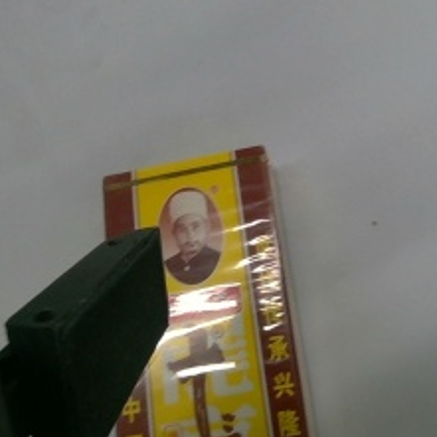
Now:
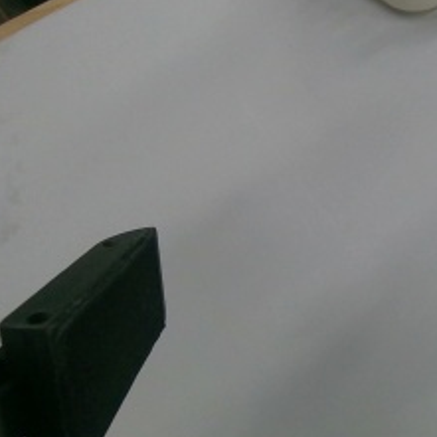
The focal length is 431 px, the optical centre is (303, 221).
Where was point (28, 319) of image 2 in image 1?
on the gripper
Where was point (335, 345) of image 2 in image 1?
out of view
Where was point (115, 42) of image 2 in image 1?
out of view
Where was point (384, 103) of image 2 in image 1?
out of view
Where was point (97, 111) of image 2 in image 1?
out of view
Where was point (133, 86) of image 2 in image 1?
out of view
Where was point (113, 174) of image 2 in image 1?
out of view
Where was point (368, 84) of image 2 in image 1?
out of view
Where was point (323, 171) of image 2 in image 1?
out of view
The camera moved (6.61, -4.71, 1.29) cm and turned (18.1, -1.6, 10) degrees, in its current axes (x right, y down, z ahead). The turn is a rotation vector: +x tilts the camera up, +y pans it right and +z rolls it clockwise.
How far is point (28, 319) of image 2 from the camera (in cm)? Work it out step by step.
In image 1: it moves with the camera, so can't triangulate
Depth by eye ≈ 6.2 cm
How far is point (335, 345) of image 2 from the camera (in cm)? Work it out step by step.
In image 1: out of view, so can't triangulate
Depth by eye ≈ 16.3 cm
